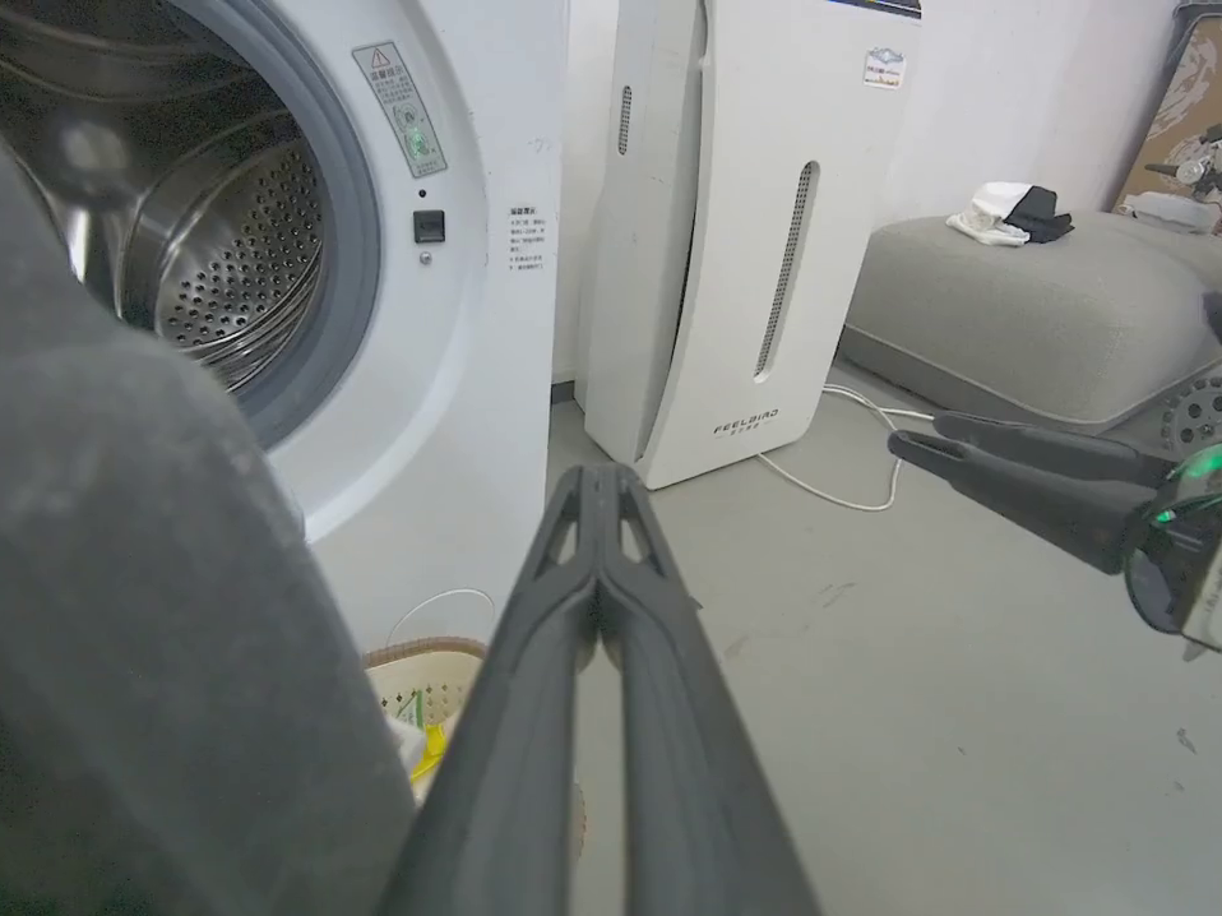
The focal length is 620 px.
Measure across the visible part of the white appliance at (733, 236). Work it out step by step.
True size ≈ 39.9 cm
Endpoints: (597, 219), (863, 254)
Size in pixels = √((863 - 597)² + (254 - 219)²) = 268 px
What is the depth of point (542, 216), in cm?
45.8
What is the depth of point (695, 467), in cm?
101.5
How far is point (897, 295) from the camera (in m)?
1.226
